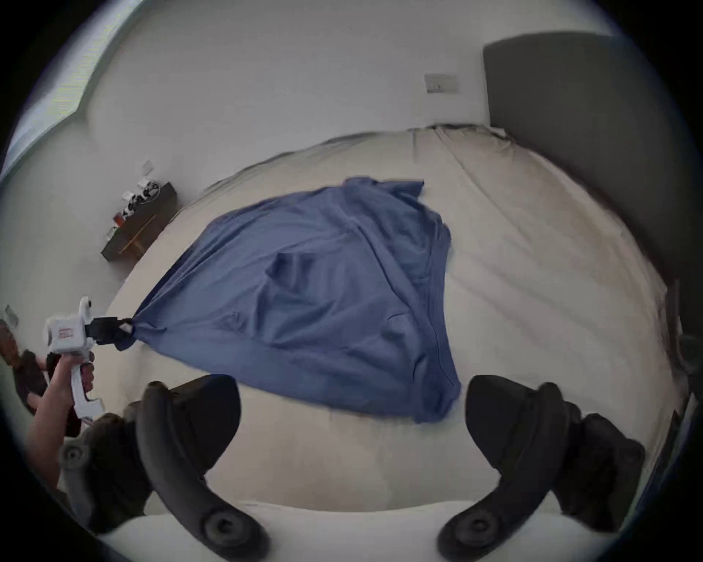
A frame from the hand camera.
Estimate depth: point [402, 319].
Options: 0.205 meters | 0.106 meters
0.205 meters
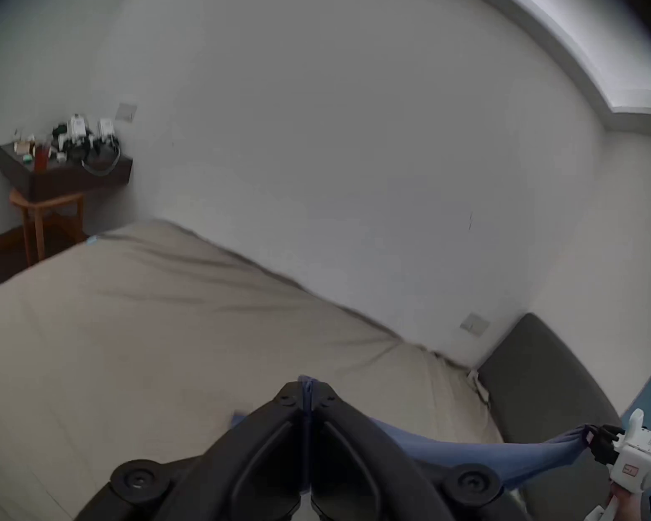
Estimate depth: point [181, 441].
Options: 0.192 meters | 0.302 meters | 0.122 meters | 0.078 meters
0.302 meters
